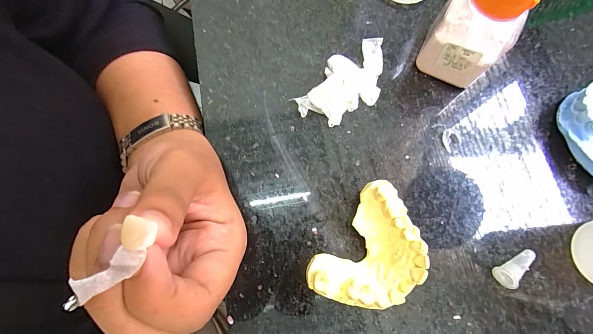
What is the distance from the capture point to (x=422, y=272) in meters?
0.157

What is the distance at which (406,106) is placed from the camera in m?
0.206

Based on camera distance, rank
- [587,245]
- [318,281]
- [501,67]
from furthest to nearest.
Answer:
[501,67]
[587,245]
[318,281]

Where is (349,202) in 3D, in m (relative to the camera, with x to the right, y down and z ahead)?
(0.033, 0.022, 0.190)

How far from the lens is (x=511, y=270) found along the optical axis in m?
0.171

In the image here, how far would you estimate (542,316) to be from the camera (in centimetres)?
17.4

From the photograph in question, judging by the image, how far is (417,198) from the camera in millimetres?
191

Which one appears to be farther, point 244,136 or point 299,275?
point 244,136

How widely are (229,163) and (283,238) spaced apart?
0.194 ft

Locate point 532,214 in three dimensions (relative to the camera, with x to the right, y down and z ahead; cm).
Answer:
(14.7, 3.0, 18.8)

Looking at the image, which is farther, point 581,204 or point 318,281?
point 581,204

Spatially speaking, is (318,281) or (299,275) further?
(299,275)

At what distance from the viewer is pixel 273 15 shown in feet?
0.733

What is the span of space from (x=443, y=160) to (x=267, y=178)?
115 mm

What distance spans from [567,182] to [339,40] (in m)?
0.176

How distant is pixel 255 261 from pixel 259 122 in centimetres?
8.9

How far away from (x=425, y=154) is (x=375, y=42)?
0.087 meters

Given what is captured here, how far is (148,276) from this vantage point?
0.088 metres

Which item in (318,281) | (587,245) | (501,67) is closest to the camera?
(318,281)

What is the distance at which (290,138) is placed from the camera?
200mm

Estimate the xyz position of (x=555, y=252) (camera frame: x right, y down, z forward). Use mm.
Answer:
(156, 51, 182)

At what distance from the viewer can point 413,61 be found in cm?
21.4

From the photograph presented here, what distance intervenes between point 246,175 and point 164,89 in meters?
0.089
